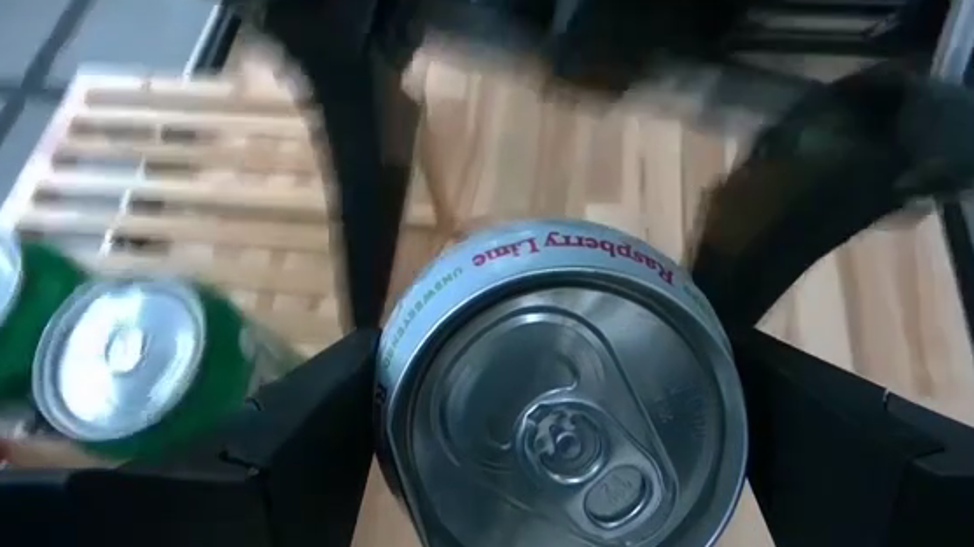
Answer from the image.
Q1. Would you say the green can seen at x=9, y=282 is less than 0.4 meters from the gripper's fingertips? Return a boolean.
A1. true

